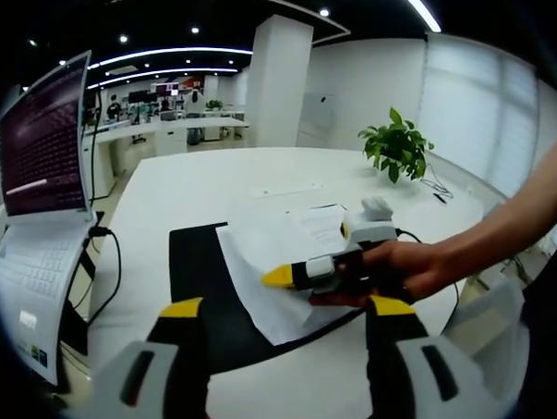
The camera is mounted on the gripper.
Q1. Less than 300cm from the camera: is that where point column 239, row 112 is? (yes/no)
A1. no

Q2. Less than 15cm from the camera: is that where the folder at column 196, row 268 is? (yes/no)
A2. no

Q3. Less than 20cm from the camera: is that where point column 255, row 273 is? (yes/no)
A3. no

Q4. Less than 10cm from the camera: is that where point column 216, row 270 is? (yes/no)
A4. no

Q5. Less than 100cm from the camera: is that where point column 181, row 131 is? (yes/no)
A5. no

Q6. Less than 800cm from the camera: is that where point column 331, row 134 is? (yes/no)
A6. yes

